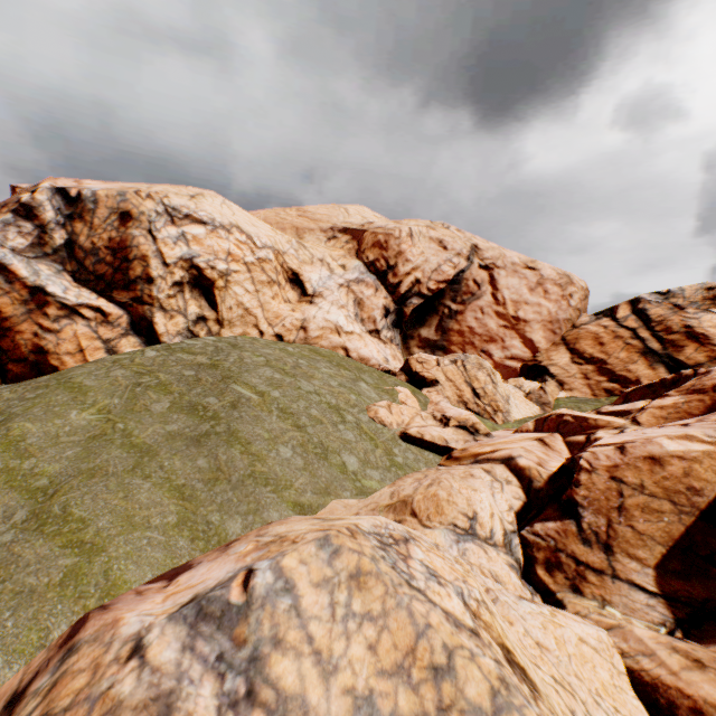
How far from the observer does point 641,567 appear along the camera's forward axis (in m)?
10.1

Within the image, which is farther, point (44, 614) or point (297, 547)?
point (44, 614)

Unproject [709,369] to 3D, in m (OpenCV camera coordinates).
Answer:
(17.43, 0.58, 17.73)

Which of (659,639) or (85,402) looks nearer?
(659,639)

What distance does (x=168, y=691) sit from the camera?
2955 millimetres

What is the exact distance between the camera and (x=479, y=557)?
10594 millimetres

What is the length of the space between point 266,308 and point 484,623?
1102 inches

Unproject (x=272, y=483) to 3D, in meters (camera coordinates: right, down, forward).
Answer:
(-3.35, 4.92, 14.00)

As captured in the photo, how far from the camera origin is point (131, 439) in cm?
1495

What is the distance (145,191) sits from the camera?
26078mm

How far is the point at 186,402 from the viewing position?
1795 cm

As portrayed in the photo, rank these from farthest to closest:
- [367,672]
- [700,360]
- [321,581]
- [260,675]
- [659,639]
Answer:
[700,360] → [659,639] → [321,581] → [367,672] → [260,675]

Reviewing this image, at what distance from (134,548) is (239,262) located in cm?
2235

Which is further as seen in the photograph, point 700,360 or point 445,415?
point 700,360

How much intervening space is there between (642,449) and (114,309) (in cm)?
2823

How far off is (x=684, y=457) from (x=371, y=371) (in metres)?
19.3

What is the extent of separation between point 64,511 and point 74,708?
35.8 ft

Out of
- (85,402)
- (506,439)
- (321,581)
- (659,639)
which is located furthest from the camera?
(506,439)

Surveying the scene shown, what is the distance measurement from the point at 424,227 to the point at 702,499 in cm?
3618

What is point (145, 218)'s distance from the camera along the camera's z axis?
81.9 ft

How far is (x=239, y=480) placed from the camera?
13.8 meters

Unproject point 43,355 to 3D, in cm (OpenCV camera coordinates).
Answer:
(-1937, -17, 2202)

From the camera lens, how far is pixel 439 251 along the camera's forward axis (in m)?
39.0
